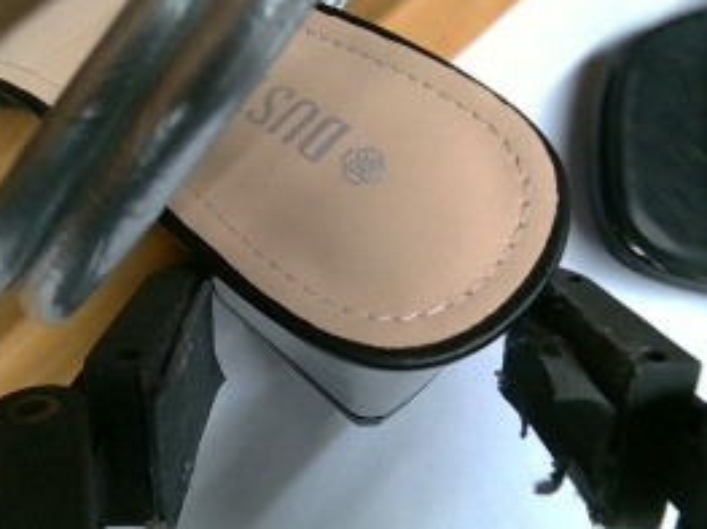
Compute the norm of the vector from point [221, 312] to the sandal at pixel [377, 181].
roughly 7.9 cm

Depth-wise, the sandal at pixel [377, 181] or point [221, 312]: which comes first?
the sandal at pixel [377, 181]

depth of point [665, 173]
roughly 15.2 cm

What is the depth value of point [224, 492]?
roughly 14.3 cm

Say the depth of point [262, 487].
roughly 14.4 cm

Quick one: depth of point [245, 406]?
roughly 14.8 cm

